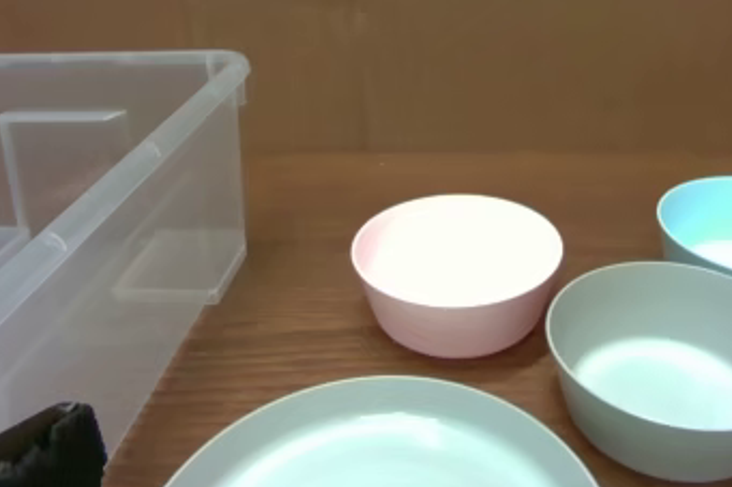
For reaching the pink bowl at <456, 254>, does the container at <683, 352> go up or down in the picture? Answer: up
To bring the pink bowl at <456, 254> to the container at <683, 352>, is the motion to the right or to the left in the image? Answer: right
